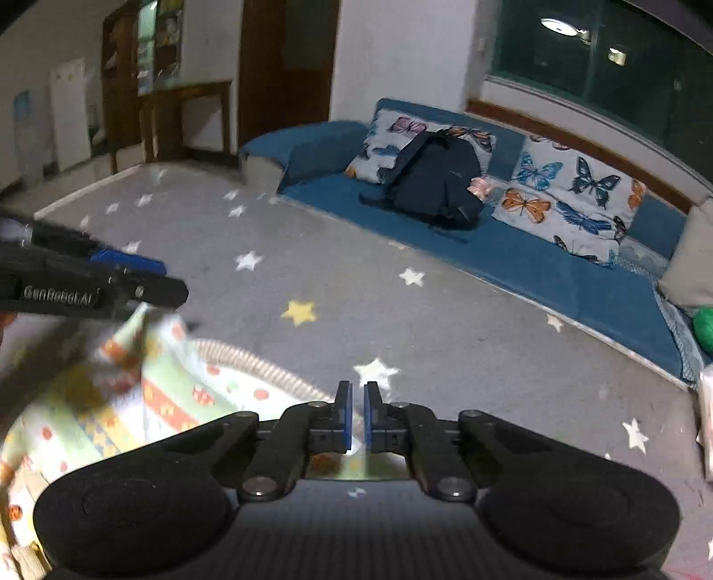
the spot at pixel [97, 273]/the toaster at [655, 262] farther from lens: Not in view.
shallower of the spot at pixel [161, 100] and the spot at pixel [467, 428]: The spot at pixel [467, 428].
the spot at pixel [346, 402]/the cloth at [178, 401] farther from lens: The cloth at [178, 401].
the spot at pixel [608, 446] / the spot at pixel [410, 301] distance: 17 centimetres.
